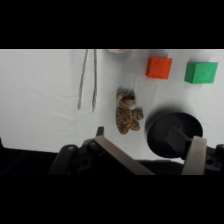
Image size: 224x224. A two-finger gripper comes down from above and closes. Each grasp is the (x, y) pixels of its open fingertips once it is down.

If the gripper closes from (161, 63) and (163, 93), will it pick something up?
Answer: No

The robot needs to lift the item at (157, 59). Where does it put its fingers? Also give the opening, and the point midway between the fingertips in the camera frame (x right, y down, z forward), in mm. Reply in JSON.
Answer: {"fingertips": [[156, 83], [157, 51]], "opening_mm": 88, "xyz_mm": [132, -133, 357]}

